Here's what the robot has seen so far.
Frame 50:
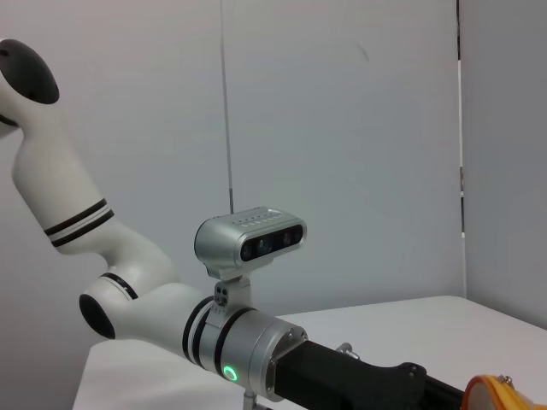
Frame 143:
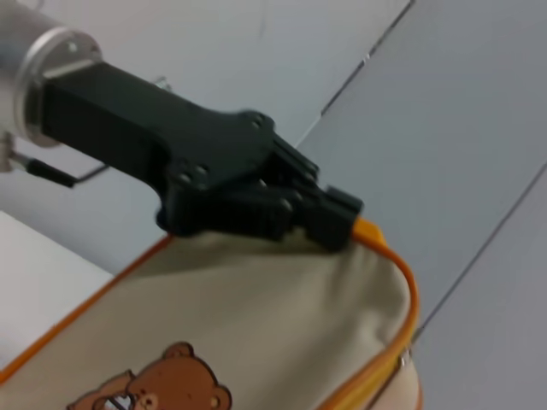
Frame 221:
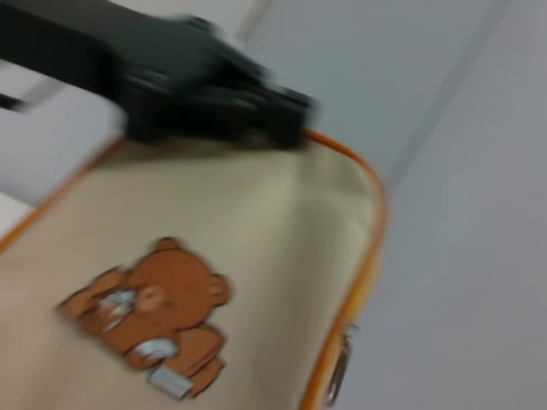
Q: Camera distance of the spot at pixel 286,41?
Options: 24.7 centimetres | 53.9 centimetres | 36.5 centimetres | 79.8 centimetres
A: 79.8 centimetres
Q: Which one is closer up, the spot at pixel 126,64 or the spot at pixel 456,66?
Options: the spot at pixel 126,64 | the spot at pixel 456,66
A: the spot at pixel 126,64
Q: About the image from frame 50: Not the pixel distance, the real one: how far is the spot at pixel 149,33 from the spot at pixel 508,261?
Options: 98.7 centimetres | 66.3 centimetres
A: 66.3 centimetres
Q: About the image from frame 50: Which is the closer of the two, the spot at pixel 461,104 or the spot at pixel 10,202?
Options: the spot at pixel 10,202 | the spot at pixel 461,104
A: the spot at pixel 10,202
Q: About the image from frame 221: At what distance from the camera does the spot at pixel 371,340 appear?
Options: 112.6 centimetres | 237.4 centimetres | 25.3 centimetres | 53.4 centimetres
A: 53.4 centimetres
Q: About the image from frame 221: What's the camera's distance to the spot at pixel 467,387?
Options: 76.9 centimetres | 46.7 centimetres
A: 46.7 centimetres
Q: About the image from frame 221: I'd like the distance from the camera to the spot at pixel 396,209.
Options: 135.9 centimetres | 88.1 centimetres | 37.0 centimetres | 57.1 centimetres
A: 57.1 centimetres
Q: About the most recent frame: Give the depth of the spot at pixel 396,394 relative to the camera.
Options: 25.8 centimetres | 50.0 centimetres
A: 50.0 centimetres
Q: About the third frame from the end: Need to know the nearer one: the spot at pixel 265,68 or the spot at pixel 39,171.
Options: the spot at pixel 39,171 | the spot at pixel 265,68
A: the spot at pixel 39,171
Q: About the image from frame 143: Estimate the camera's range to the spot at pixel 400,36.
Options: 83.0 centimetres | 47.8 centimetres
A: 83.0 centimetres
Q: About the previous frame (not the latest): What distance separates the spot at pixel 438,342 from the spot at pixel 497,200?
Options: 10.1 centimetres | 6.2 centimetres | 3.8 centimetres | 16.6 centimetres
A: 16.6 centimetres
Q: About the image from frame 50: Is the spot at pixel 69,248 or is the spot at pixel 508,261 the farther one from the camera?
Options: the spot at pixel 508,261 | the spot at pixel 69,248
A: the spot at pixel 508,261
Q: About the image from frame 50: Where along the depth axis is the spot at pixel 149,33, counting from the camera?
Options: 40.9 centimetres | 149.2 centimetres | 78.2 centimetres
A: 78.2 centimetres
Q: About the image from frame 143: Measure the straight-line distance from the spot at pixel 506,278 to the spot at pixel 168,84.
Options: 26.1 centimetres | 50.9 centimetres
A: 50.9 centimetres
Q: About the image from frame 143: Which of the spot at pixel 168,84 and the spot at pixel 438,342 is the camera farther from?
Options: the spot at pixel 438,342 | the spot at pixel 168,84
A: the spot at pixel 168,84
